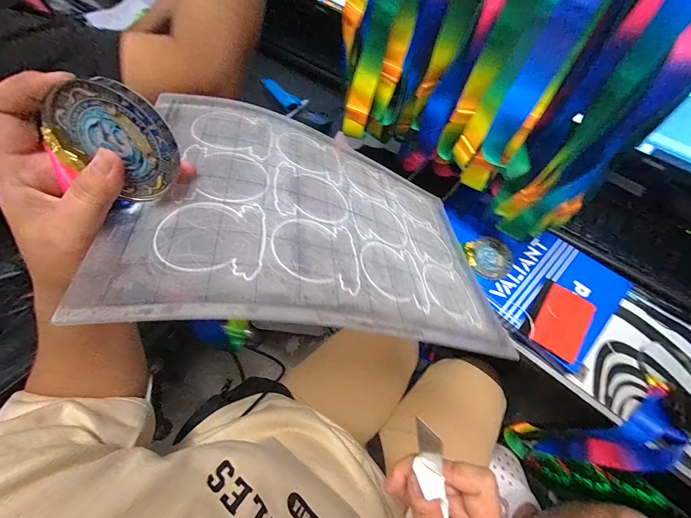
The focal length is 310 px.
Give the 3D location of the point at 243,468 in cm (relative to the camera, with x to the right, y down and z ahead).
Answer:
(-8.5, 17.3, 25.4)

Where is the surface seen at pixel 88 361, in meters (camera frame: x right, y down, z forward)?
(-0.234, 0.093, 0.280)

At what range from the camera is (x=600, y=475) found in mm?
597

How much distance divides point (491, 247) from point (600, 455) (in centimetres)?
31.6

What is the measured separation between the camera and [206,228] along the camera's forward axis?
19.5cm

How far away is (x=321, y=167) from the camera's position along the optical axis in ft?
0.931

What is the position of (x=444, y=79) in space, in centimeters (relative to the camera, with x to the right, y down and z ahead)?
(12.0, -21.9, 37.5)

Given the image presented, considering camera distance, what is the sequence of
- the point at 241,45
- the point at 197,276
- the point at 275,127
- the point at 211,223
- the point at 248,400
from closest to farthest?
the point at 197,276
the point at 211,223
the point at 275,127
the point at 241,45
the point at 248,400

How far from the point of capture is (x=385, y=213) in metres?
0.297

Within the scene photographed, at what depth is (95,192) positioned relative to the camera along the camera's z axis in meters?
0.176

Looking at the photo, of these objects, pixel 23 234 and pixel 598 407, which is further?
pixel 598 407

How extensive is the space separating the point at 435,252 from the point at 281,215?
0.168 meters

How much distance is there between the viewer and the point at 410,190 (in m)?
0.377

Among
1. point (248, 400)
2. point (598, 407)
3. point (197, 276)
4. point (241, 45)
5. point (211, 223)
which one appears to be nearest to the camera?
point (197, 276)

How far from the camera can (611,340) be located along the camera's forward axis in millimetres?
434

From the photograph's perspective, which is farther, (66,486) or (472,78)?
(472,78)

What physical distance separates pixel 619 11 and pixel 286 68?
2.345 ft

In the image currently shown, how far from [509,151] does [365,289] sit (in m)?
0.276

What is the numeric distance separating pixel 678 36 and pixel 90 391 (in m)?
0.595

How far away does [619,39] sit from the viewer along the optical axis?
0.273 meters

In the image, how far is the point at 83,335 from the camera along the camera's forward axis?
262 mm

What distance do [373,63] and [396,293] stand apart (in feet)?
1.061

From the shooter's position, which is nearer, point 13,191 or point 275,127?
point 13,191
